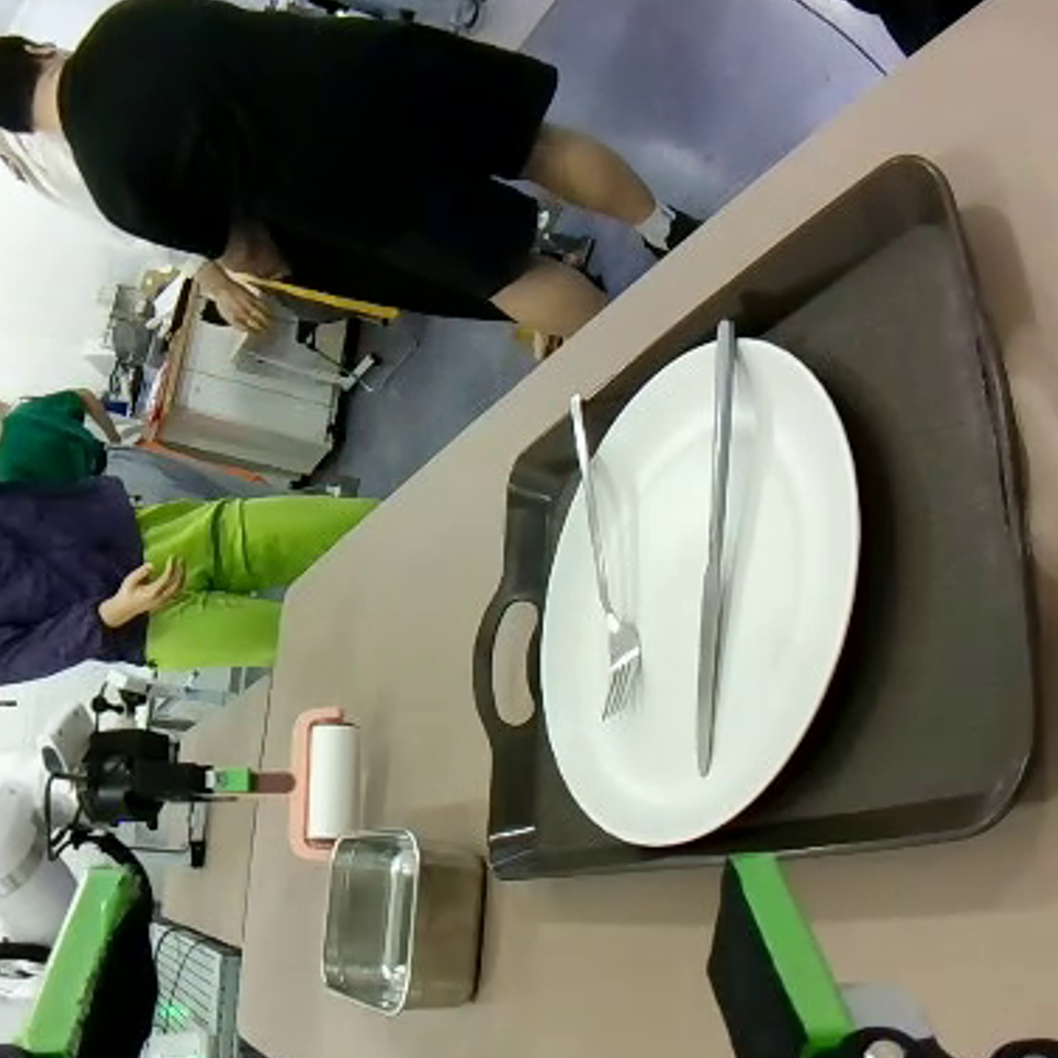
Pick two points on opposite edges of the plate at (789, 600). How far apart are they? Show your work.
Actual size ≈ 25.4 cm
Opposite edges: (653, 845), (748, 342)
Apparent size = √((748 - 653)² + (845 - 342)²) = 512 px
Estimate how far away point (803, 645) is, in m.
0.421
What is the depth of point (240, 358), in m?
3.854
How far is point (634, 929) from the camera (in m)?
0.521
